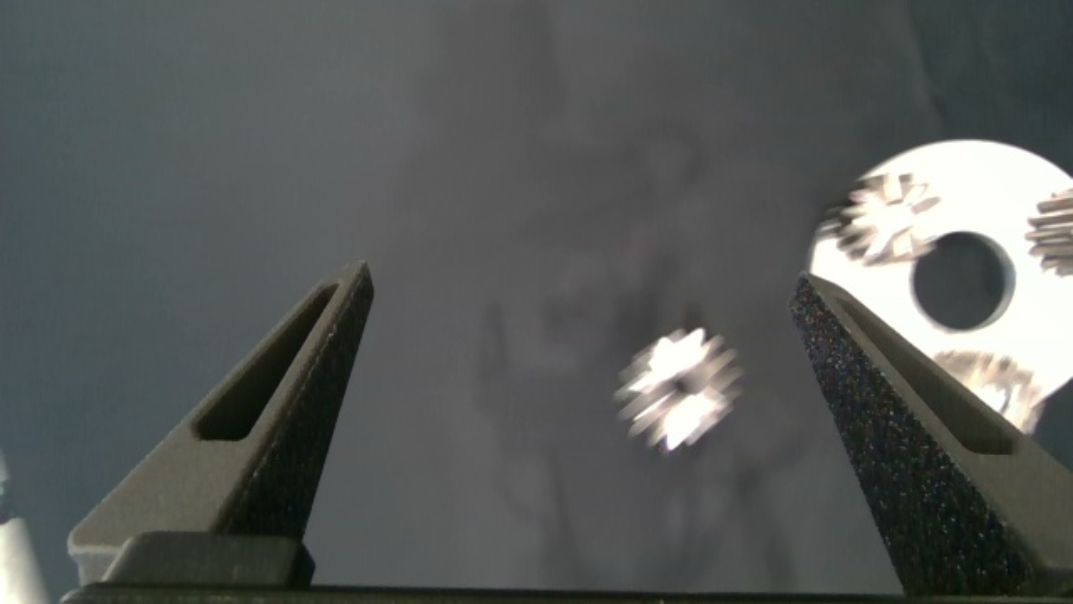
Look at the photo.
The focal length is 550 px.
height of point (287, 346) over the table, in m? approx. 0.213 m
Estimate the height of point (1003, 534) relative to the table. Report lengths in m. approx. 0.233 m
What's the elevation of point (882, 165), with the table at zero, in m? approx. 0.000 m
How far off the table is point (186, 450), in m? approx. 0.236 m
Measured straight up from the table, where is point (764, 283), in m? approx. 0.000 m
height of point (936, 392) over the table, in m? approx. 0.208 m
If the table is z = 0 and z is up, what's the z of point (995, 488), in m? approx. 0.228 m
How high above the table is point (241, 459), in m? approx. 0.236 m
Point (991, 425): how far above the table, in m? approx. 0.215 m
